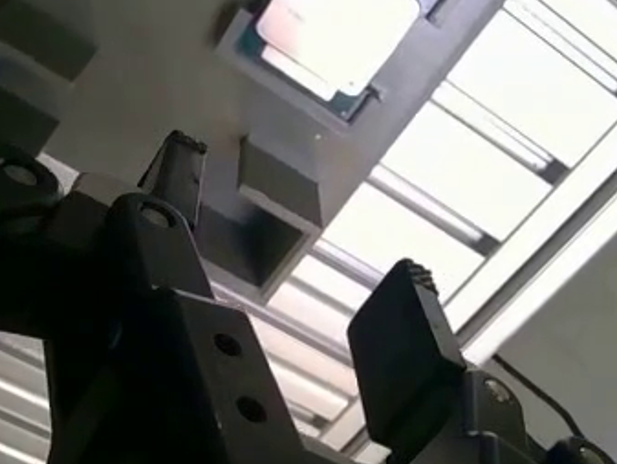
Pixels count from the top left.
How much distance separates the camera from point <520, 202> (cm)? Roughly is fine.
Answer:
30cm.
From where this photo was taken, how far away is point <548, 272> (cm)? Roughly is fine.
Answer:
31cm.
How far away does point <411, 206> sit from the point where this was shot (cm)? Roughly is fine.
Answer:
30cm.
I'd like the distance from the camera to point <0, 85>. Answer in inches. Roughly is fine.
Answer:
10in.
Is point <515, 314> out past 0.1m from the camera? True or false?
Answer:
True.
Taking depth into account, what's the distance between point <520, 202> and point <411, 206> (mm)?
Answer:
44mm.
